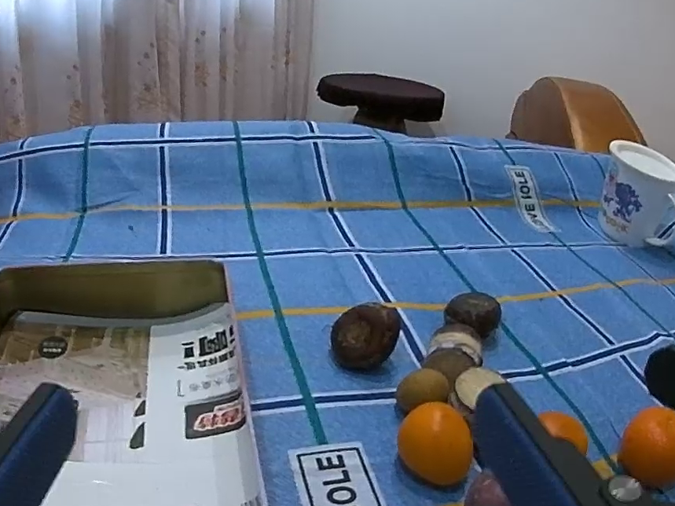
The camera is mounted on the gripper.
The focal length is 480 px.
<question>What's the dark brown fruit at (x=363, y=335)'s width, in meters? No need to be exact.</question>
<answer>Approx. 0.04 m</answer>
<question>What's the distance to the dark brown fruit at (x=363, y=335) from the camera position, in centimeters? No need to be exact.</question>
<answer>Approx. 27 cm</answer>
